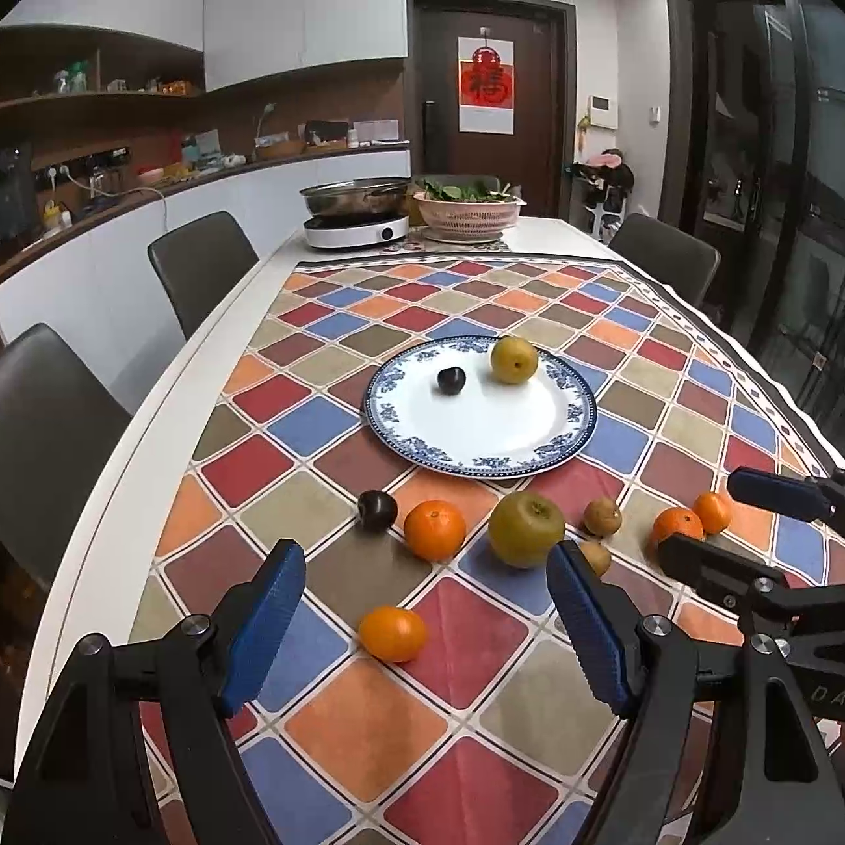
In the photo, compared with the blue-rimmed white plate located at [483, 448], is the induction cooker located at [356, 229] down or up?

up

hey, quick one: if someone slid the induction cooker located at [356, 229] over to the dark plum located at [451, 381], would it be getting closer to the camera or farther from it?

closer

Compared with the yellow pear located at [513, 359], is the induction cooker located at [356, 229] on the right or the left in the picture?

left

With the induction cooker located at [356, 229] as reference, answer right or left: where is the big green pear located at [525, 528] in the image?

right

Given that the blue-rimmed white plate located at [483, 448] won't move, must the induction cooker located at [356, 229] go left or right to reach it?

right

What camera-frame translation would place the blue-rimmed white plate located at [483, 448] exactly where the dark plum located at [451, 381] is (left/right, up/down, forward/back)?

left 2.3 centimetres / up 6.3 centimetres / forward 4.9 centimetres

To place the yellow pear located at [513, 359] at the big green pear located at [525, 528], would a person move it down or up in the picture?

down

